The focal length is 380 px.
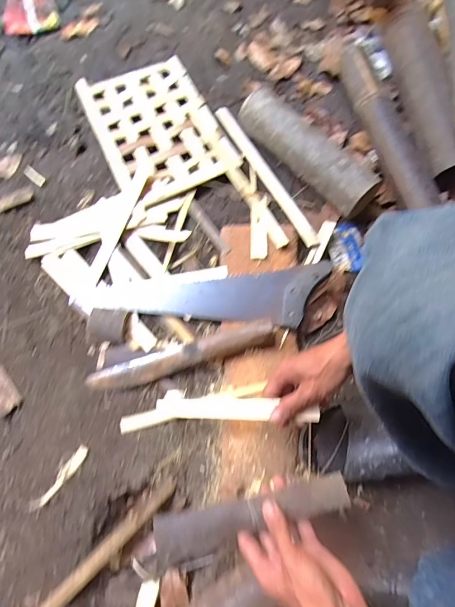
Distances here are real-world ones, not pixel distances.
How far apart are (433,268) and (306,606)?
1.136ft

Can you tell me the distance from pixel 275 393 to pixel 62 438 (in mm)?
333

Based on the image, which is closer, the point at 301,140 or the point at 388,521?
the point at 388,521

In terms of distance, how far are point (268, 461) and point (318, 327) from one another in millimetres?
225

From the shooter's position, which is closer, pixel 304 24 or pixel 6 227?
pixel 6 227

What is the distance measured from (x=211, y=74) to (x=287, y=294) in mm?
577

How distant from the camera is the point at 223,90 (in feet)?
2.734

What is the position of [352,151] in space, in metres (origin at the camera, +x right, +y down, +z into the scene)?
(0.250, -0.303, 0.761)

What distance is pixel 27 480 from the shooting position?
561 millimetres

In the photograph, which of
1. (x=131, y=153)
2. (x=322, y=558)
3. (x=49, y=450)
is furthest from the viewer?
(x=131, y=153)

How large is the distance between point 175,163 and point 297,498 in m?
0.599

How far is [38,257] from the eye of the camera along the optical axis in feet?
2.248

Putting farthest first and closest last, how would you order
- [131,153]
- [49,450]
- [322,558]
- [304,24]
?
[304,24] > [131,153] > [49,450] > [322,558]

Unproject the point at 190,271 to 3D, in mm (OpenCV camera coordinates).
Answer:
(-63, -55, 653)

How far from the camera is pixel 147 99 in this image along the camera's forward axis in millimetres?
794

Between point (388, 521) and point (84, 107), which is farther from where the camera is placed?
point (84, 107)

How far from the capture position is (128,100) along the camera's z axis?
79.8cm

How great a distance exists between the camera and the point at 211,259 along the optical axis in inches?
25.74

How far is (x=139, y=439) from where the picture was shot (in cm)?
57.0

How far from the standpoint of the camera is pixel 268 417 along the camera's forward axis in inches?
19.26

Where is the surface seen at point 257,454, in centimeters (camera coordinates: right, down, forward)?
(4.2, 21.0, 53.1)

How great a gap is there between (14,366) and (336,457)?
51.1 centimetres

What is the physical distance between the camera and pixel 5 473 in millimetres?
569
